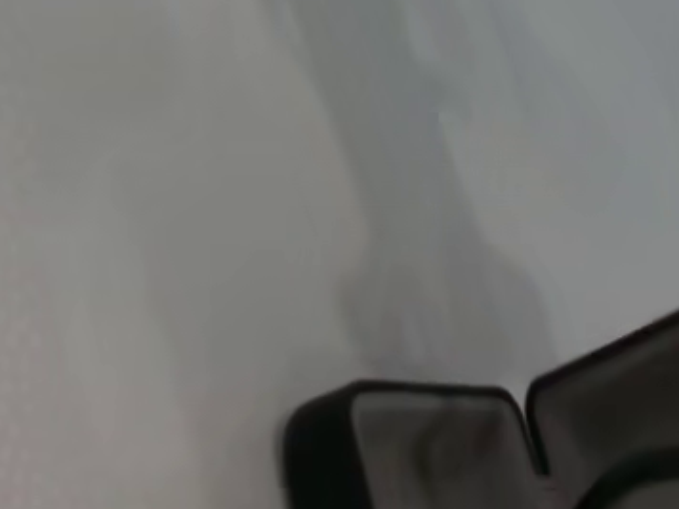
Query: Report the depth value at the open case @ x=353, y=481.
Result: 18.6 centimeters.
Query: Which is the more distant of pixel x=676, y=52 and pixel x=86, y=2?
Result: Pixel x=676, y=52.
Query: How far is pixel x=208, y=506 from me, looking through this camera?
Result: 17.6 centimeters.
